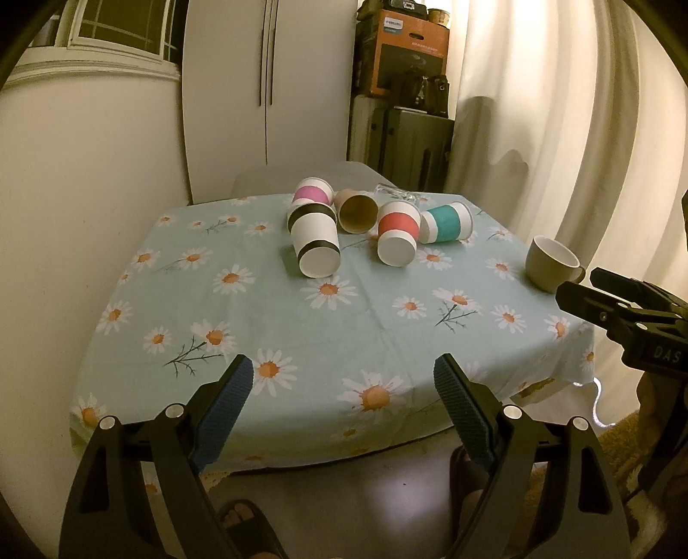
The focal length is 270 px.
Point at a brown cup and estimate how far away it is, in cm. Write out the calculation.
Pixel: (357, 210)
Opposite edges: (352, 189), (362, 232)
Apparent size = sqrt((362 - 352)^2 + (232 - 189)^2) = 44 px
True size ≈ 7.6 cm
Distance from the camera = focal length * true size / apparent size = 270 * 7.6 / 44 = 46.6 cm
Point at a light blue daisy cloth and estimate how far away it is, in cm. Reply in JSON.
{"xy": [342, 350], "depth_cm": 26.3}
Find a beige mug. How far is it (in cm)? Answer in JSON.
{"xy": [553, 265], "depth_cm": 32.4}
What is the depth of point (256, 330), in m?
0.273
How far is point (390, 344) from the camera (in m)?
0.273
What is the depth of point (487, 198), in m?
0.992
